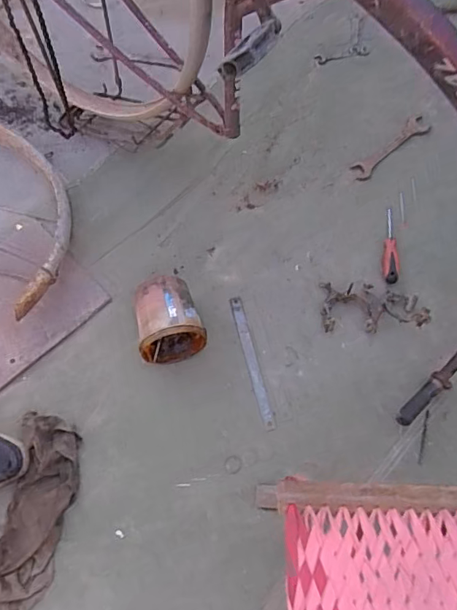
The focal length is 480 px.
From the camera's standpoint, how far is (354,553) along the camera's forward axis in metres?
0.569

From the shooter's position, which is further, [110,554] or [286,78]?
[286,78]

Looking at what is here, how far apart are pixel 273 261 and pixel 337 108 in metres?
0.438

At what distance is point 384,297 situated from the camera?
0.974 meters

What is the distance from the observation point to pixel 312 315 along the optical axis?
970 millimetres

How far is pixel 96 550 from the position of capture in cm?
81.7

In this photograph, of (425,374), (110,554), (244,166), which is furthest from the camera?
(244,166)

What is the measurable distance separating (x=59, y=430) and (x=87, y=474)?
0.311 feet

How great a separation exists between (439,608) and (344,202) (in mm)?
771

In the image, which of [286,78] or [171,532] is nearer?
[171,532]

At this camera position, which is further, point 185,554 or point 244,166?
point 244,166

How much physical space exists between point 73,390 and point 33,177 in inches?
19.51

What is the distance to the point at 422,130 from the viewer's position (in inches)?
44.23

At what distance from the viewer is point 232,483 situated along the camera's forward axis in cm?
85.4

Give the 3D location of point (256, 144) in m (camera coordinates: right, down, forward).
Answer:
(0.064, -0.375, 1.121)

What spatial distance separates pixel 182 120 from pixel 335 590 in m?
0.873

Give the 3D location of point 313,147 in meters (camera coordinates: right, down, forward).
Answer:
(0.198, -0.365, 1.111)

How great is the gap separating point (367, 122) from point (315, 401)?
67.8 centimetres

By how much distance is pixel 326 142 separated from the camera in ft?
3.649

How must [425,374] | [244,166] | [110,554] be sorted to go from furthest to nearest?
[244,166]
[425,374]
[110,554]

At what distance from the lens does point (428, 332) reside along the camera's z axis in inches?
37.86

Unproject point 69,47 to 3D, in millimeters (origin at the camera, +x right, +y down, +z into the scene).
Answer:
(-413, -666, 1244)

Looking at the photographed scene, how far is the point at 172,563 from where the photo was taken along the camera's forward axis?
2.683 feet
